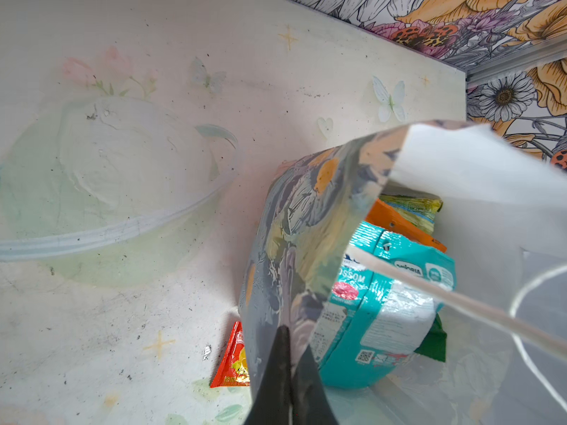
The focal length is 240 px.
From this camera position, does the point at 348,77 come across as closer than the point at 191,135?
No

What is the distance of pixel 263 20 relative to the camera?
12.76 inches

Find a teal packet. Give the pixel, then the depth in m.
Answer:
[383, 294], 0.178 m

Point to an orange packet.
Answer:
(401, 226)

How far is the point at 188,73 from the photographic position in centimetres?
28.4

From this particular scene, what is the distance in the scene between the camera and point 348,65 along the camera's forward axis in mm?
401

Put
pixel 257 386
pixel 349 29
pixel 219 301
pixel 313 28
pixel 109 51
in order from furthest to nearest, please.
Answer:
pixel 349 29 > pixel 313 28 > pixel 219 301 > pixel 109 51 > pixel 257 386

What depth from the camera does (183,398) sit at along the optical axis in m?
0.304

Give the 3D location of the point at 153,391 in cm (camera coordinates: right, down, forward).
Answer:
(-15.0, 19.4, 28.7)

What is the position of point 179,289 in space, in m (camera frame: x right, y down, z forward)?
(-0.123, 0.086, 0.293)

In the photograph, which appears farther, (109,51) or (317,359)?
(109,51)

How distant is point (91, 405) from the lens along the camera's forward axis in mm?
261

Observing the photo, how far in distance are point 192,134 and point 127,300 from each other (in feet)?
0.618

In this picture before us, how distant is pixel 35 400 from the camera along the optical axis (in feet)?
0.787

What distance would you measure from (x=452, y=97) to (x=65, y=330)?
0.802 meters

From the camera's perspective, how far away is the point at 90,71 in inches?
9.56

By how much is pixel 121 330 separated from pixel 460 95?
2.636 ft

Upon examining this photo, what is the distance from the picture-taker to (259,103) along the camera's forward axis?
32.7cm

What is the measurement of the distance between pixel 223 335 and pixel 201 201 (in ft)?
0.552
